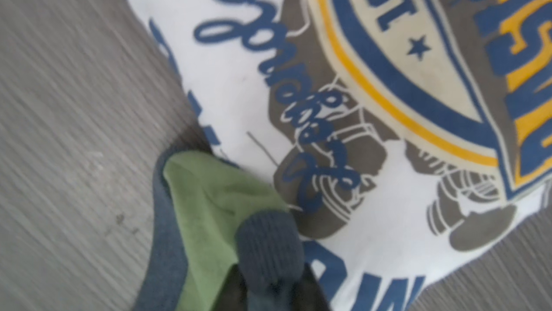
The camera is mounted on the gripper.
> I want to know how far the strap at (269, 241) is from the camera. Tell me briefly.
It's about 80 mm away.
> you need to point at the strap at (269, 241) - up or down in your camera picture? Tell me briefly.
In the picture, up.
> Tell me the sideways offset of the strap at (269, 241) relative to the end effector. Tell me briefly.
For the strap at (269, 241): 3 mm right.
